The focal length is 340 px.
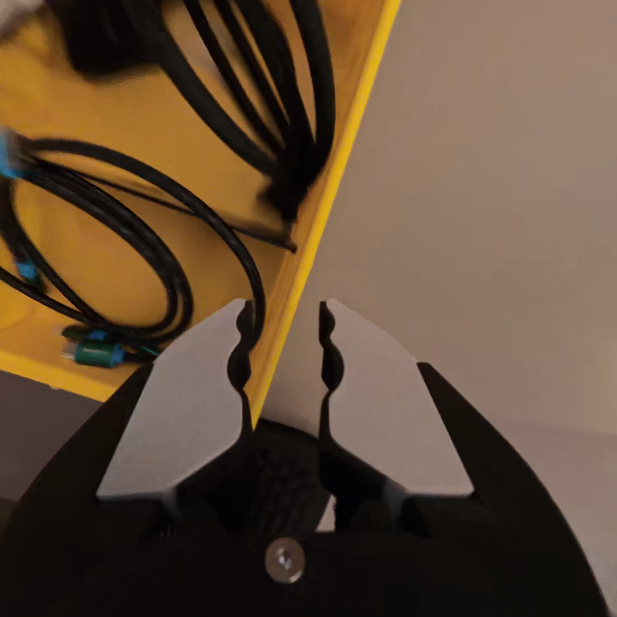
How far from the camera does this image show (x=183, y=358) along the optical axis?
0.309ft

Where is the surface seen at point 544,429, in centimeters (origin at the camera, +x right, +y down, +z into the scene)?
(19.6, 10.3, 28.9)

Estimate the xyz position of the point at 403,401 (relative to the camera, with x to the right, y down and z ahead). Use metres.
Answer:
(0.023, 0.023, 0.083)

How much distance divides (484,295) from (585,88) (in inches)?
5.32

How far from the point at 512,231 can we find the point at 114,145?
0.924 feet

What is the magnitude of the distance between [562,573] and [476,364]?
0.789 feet

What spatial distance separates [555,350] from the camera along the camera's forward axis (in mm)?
270

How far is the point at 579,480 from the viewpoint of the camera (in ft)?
0.989

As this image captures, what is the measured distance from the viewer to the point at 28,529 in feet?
0.174

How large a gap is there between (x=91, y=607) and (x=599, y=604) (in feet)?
0.235

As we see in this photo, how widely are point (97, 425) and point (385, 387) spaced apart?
6.9 centimetres

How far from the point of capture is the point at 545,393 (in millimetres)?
280

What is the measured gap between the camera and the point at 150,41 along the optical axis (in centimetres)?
10.6

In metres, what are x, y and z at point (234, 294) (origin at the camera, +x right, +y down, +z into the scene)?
(-0.057, -0.009, 0.257)

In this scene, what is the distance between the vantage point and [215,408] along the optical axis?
79 mm

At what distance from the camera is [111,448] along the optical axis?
6.7 centimetres

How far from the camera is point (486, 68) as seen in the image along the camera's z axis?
220 millimetres
